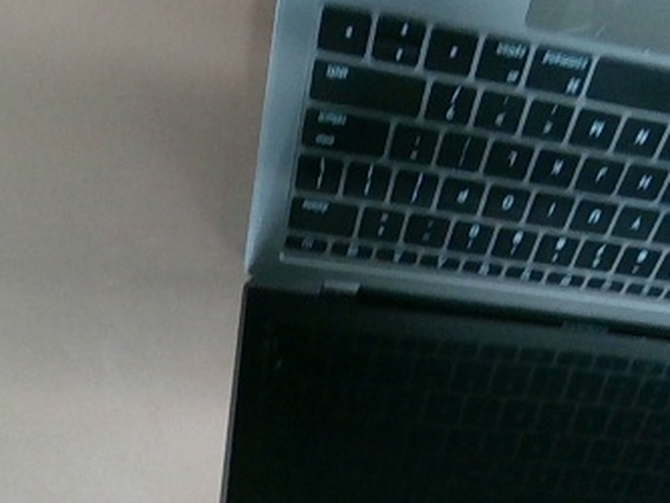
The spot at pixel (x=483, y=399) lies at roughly 29 cm from the camera.
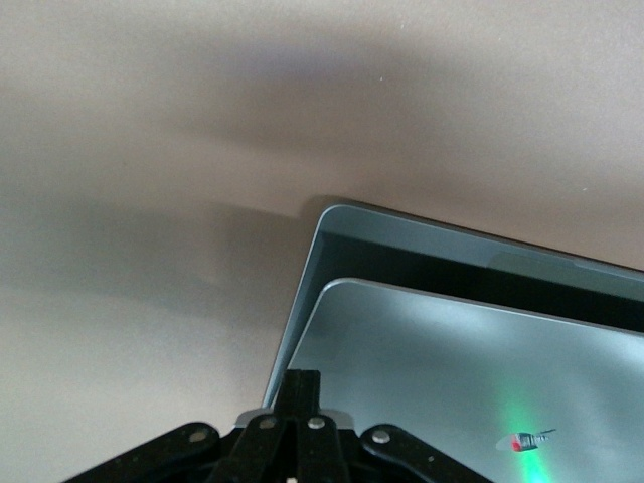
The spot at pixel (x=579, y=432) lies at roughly 25 cm from the camera.
